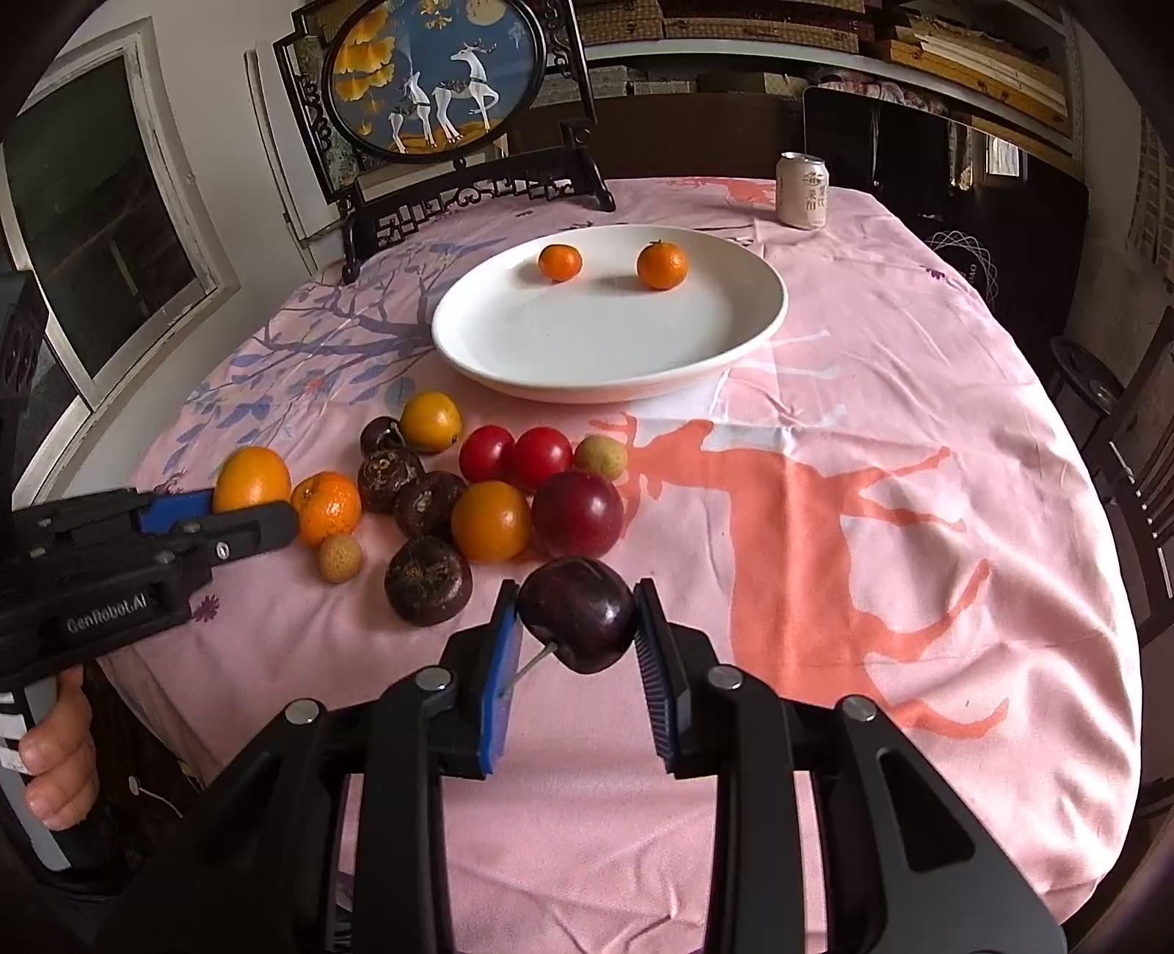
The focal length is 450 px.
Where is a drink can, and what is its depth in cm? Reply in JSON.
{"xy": [800, 177], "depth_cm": 38.1}
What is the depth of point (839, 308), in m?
0.30
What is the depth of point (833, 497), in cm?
19.5
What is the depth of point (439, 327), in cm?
29.0
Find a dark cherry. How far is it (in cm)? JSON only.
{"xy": [577, 604], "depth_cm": 10.3}
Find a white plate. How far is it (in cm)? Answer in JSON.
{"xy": [588, 339], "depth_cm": 30.2}
